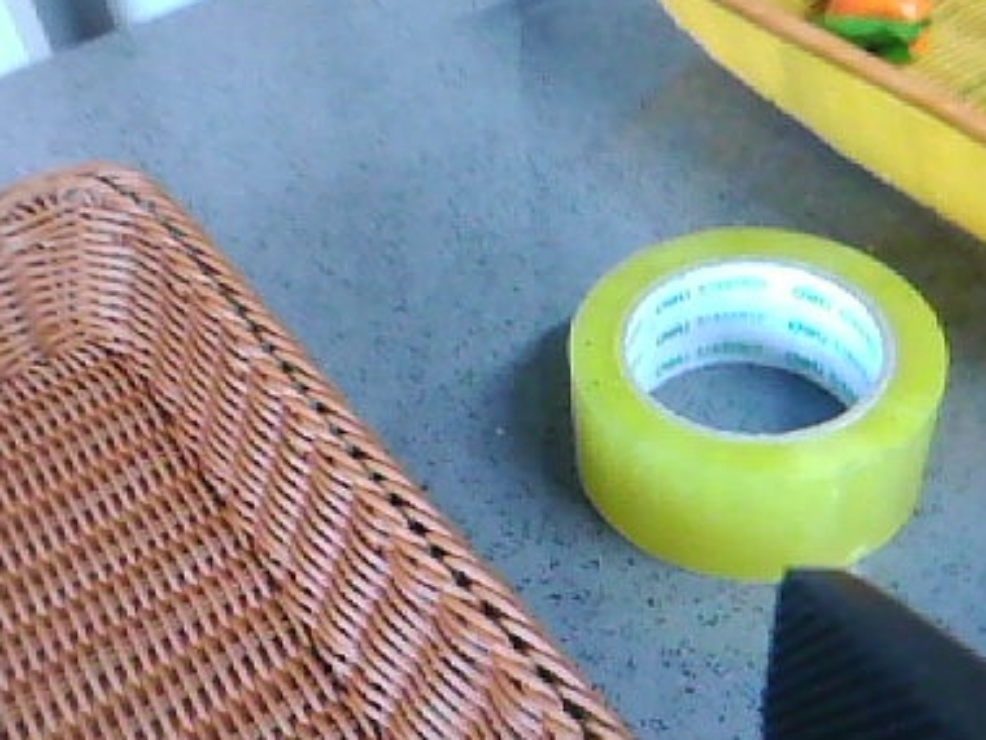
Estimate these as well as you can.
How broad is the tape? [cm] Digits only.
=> 10.2
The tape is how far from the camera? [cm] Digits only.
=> 36.7
